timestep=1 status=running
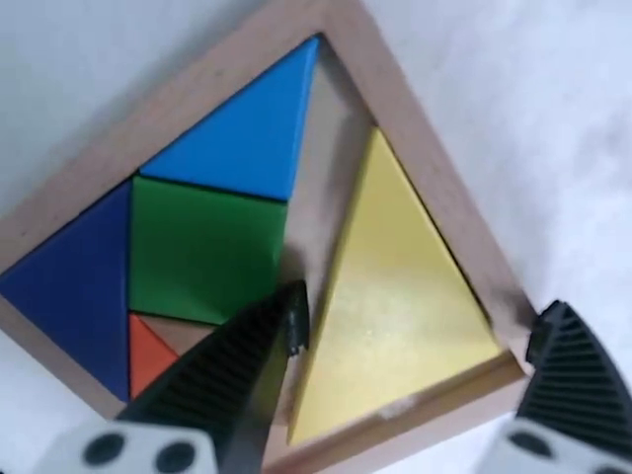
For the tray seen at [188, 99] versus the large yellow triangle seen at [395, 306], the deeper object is the large yellow triangle.
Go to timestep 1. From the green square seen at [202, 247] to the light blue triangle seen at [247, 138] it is 2.9 cm.
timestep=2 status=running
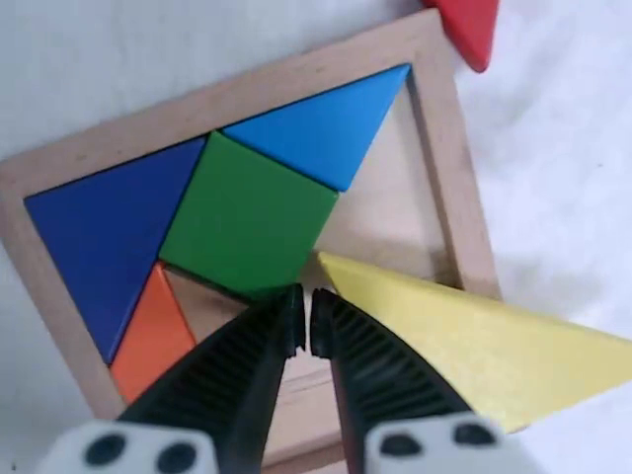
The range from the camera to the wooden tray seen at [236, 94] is 10.9 cm.
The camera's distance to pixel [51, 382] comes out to 13.1 cm.
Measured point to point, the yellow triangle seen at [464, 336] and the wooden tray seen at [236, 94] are 8.6 cm apart.
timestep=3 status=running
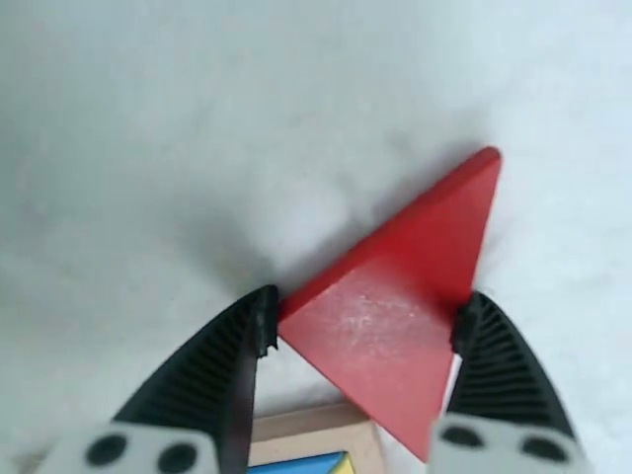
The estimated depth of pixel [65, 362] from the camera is 12.9 cm.
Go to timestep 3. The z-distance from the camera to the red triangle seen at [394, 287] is 11.0 cm.
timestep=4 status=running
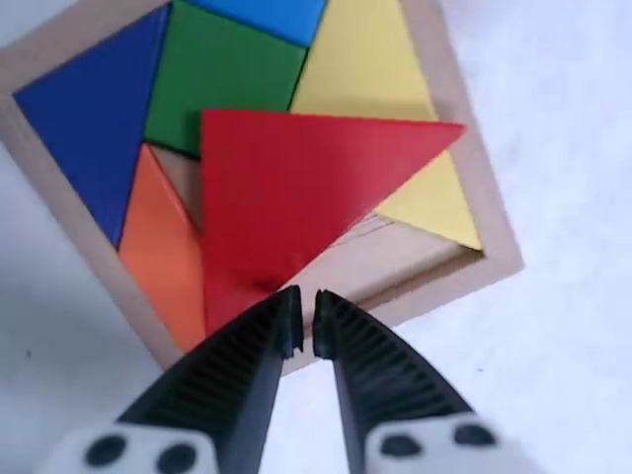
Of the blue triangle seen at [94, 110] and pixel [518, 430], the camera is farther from pixel [518, 430].
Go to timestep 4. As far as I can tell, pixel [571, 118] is 13.0 cm from the camera.
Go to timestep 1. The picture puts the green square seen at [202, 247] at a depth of 10.9 cm.
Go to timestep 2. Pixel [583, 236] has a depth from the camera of 12.7 cm.
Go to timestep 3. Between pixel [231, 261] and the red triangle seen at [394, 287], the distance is 4.1 cm.
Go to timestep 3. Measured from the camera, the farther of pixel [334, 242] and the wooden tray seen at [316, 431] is the wooden tray seen at [316, 431].
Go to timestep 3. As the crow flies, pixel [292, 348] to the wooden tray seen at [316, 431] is 3.3 cm.
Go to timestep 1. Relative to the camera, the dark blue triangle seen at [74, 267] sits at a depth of 11.1 cm.
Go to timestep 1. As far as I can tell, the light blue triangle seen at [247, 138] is 9.8 cm from the camera.
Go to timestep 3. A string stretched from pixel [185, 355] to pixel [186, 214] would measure 3.3 cm.
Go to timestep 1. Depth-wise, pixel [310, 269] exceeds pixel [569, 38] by 2.8 cm.
